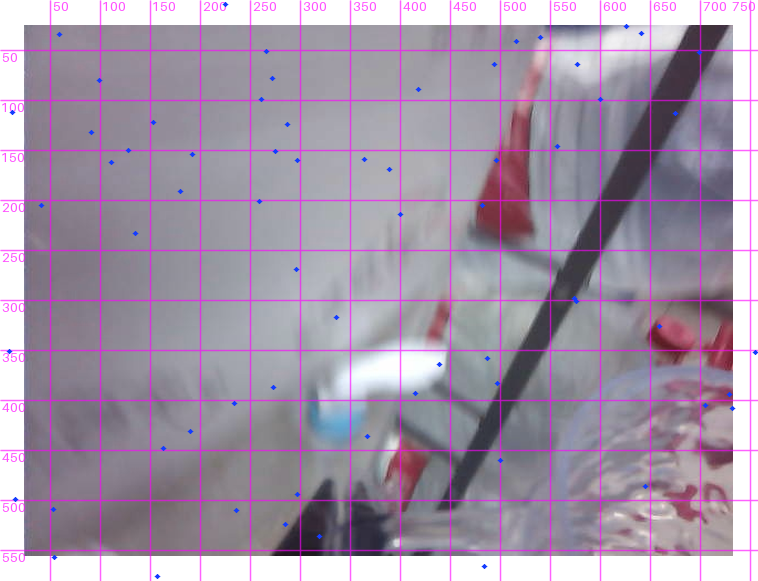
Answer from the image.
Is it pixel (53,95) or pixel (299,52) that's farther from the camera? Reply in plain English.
My answer is pixel (299,52).

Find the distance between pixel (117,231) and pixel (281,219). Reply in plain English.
Approximately 4.1 cm.

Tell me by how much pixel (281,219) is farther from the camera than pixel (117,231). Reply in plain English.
by 3.3 cm

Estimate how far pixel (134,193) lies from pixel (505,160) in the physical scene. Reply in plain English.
Looks like 38.9 cm.

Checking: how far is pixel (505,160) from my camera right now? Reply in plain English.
About 43.7 cm from the camera.

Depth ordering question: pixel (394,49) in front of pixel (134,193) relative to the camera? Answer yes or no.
no

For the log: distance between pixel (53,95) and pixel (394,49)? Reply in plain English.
Roughly 8.1 cm in a straight line.

